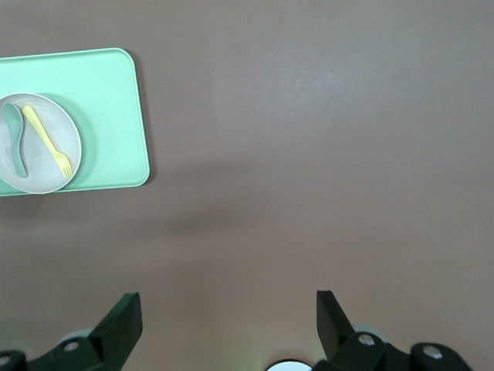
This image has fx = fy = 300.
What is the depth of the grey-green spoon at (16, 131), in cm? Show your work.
Real span ≈ 14.9 cm
Opposite edges: (10, 102), (26, 177)
Apparent span = √((26 − 10)² + (177 − 102)²) = 77 px
Depth = focal length × real span / apparent span = 300 × 14.9 / 77 = 58.1 cm
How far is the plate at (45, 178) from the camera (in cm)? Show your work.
Real span ≈ 19.8 cm
Opposite edges: (40, 95), (40, 193)
Apparent span = 193 − 95 = 98 px
Depth = focal length × real span / apparent span = 300 × 19.8 / 98 = 60.6 cm
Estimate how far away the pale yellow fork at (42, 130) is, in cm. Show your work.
Real span ≈ 15.5 cm
Opposite edges: (26, 106), (71, 175)
Apparent span = √((71 − 26)² + (175 − 106)²) = 82 px
Depth = focal length × real span / apparent span = 300 × 15.5 / 82 = 56.7 cm
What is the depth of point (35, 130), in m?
0.593
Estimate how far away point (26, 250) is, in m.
0.660
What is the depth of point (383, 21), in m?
0.531
